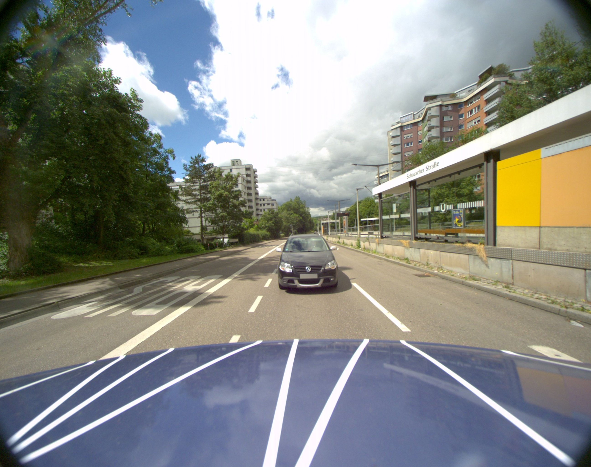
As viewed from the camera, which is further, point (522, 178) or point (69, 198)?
point (69, 198)

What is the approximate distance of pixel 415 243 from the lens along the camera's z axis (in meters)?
8.69

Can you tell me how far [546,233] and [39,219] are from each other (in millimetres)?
15534

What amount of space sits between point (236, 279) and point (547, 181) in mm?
8453

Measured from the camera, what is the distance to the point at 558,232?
3.87m

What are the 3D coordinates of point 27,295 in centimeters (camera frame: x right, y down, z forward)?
(-740, 164, 569)

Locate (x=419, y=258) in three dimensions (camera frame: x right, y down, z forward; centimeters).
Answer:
(497, 91, 839)

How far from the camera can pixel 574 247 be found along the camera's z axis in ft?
12.0

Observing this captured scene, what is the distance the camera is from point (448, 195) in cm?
3223

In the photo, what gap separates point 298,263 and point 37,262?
33.8ft

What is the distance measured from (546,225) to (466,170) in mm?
3165

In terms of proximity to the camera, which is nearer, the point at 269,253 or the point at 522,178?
the point at 522,178

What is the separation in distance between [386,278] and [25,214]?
13552 millimetres

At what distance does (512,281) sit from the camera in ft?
15.5

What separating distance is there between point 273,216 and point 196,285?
1685 inches

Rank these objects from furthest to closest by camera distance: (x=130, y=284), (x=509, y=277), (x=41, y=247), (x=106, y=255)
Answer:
(x=106, y=255), (x=41, y=247), (x=130, y=284), (x=509, y=277)

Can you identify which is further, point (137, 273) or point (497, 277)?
point (137, 273)

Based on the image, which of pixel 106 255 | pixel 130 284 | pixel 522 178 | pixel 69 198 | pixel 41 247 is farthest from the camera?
pixel 106 255

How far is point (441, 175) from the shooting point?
278 inches

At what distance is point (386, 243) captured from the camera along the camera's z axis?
11.5 metres

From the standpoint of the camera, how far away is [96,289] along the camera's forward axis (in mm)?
6661

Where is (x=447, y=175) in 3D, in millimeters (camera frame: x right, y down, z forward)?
(5163, -2073, 7084)

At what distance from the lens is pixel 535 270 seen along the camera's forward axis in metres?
4.24
